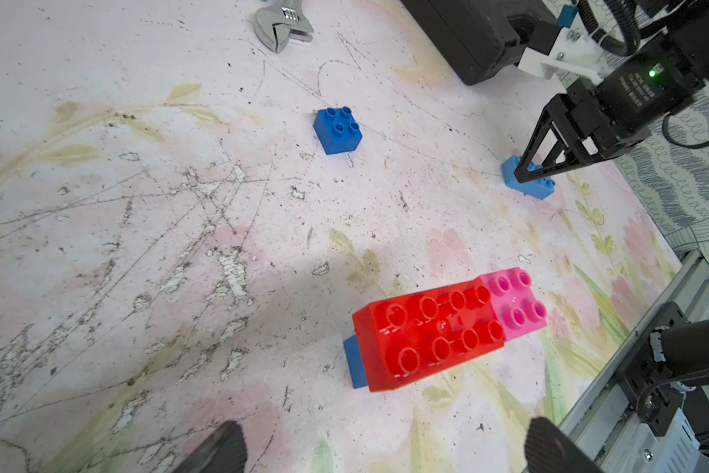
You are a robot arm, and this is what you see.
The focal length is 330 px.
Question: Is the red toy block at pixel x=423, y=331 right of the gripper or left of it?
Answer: right

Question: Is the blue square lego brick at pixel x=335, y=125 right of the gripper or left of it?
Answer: left

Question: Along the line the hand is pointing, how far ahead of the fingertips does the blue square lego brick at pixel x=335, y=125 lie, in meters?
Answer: 0.238 meters

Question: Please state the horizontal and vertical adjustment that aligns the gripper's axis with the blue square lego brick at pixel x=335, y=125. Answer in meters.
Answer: left: 0.044 meters, then up: 0.050 meters

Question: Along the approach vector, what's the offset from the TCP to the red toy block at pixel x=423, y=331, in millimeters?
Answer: 47 millimeters

